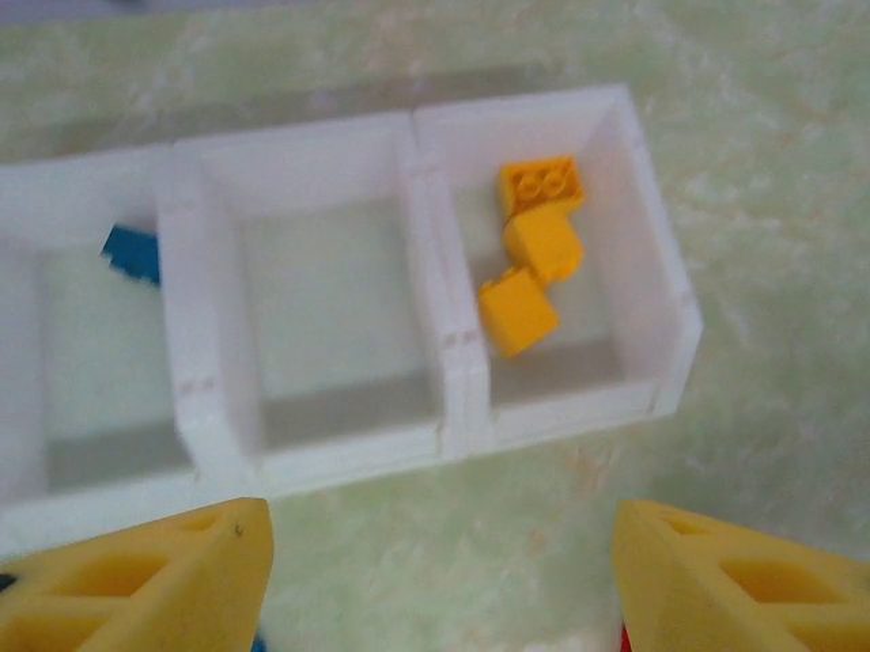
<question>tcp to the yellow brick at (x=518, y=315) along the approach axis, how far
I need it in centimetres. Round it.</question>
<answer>20</answer>
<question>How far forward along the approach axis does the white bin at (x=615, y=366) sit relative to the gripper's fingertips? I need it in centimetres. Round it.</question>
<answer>21</answer>
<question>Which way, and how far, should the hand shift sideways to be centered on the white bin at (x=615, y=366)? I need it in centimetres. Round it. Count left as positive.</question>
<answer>-11</answer>
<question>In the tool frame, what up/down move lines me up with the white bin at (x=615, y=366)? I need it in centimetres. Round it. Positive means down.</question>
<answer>11</answer>
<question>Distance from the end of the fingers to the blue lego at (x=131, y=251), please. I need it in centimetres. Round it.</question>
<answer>27</answer>
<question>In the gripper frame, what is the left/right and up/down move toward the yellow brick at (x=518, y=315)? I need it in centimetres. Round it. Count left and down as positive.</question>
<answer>(-4, 7)</answer>
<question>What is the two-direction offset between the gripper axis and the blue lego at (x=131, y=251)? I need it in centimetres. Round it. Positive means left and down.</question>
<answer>(17, 4)</answer>
